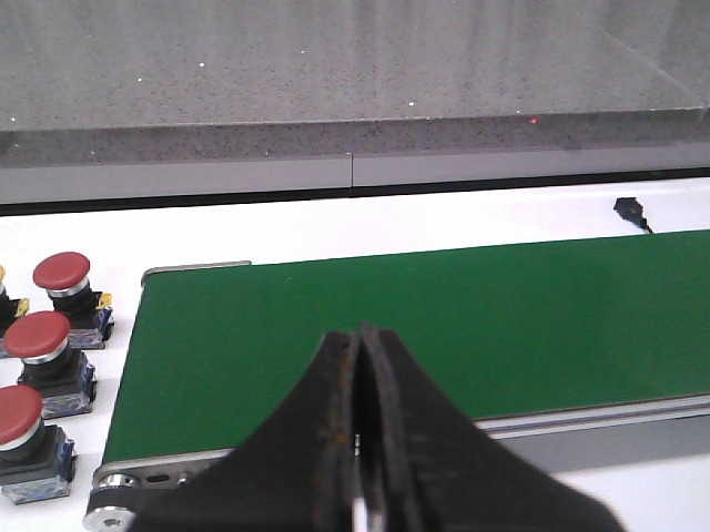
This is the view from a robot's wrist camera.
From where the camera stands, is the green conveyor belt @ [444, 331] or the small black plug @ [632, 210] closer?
The green conveyor belt.
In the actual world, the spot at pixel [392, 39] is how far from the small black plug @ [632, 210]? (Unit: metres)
0.366 m.
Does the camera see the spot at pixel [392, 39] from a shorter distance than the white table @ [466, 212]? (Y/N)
N.
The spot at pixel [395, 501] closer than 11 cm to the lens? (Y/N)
Y.
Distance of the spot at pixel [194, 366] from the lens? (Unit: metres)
0.338 m.
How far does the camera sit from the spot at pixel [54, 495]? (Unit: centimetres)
33.9 cm.
